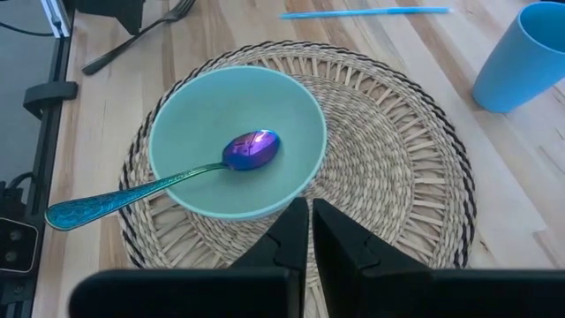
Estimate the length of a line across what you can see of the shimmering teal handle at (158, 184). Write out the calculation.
True size ≈ 13.8 cm
Edges: (47, 222), (223, 163)
Size in pixels = √((223 - 47)² + (222 - 163)²) = 186 px
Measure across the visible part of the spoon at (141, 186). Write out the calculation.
True size ≈ 19.0 cm
Edges: (46, 219), (279, 141)
Size in pixels = √((279 - 46)² + (219 - 141)²) = 246 px
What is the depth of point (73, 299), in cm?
3.6
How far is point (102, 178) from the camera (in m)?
0.311
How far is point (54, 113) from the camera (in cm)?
35.4
